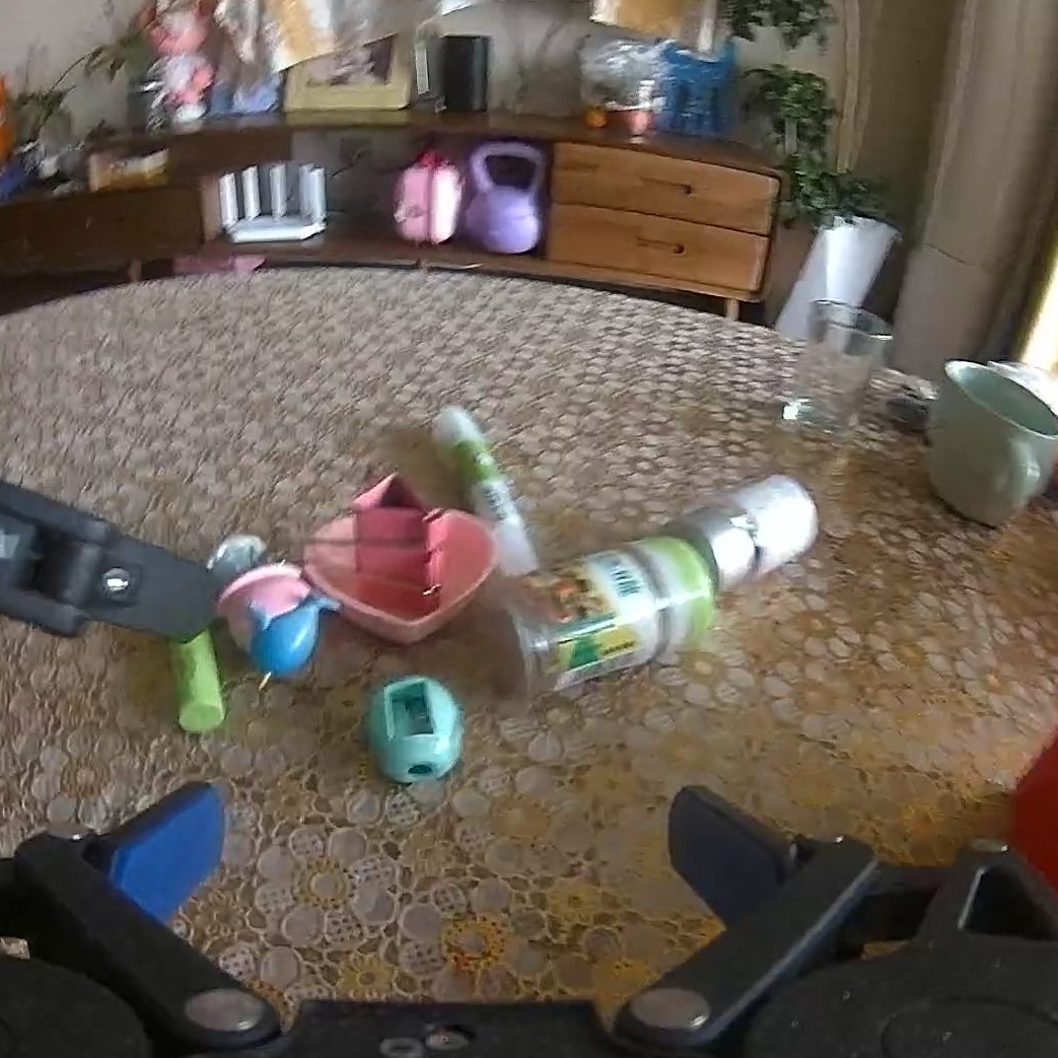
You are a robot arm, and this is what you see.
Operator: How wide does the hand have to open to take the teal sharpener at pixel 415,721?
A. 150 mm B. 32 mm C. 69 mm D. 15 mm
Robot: B
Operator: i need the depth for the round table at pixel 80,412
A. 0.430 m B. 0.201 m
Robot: A
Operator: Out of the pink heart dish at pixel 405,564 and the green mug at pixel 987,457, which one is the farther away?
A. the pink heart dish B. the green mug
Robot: B
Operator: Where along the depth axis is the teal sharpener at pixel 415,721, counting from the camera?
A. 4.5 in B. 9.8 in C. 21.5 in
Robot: B
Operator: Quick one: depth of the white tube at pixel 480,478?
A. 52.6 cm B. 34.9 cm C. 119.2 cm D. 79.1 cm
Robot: B
